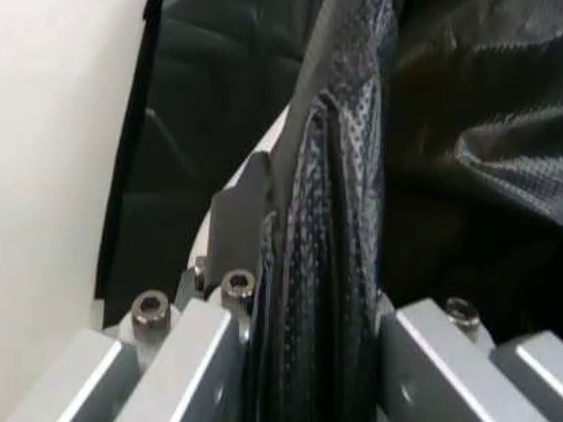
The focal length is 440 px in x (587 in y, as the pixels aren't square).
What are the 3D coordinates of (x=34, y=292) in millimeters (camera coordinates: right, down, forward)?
(-245, 61, 413)

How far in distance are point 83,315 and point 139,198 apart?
0.448ft

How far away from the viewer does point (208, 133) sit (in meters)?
0.402

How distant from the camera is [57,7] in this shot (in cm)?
33.1

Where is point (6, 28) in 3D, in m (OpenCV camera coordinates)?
(-0.218, -0.108, 0.320)

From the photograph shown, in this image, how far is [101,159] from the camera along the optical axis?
0.398 metres

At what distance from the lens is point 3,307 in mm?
404

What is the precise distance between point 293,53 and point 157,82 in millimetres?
134

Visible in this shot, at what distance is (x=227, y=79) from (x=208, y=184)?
3.17 inches

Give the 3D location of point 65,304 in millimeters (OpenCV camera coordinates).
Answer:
(-223, 73, 434)

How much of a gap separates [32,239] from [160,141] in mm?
145

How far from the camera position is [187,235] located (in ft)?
1.425

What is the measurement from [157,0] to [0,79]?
13.8cm

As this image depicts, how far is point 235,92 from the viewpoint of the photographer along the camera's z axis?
0.400 m

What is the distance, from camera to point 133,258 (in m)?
0.410

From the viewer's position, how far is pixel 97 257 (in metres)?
0.432

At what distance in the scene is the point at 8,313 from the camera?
16.11 inches
